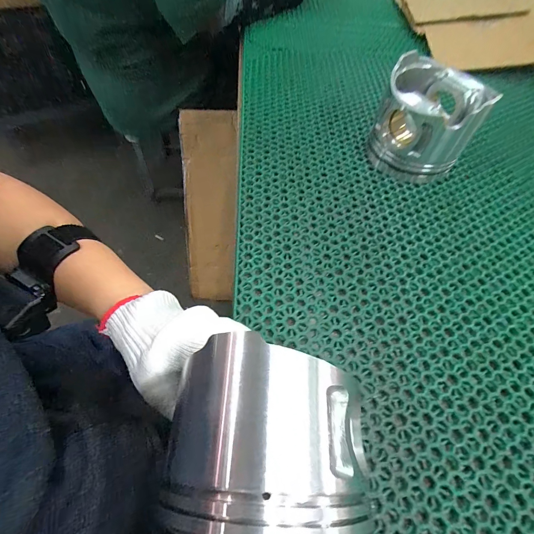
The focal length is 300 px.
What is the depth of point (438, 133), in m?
0.306
